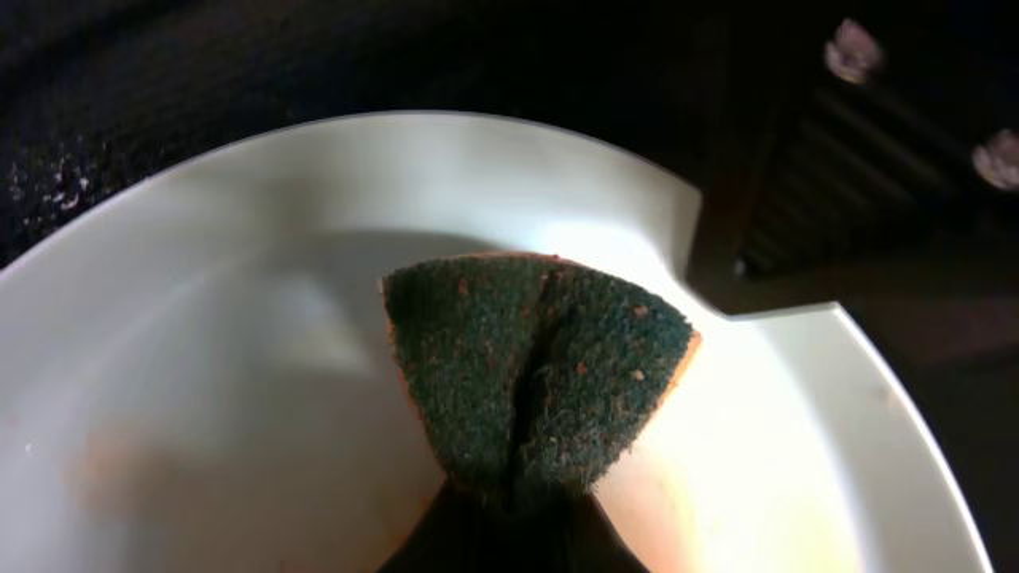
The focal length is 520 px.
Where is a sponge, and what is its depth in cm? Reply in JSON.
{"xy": [538, 347], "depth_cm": 8.0}
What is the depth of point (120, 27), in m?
0.132
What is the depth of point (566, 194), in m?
0.116
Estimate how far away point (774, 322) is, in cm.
11.2
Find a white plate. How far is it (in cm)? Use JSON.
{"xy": [214, 448], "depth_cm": 9.9}
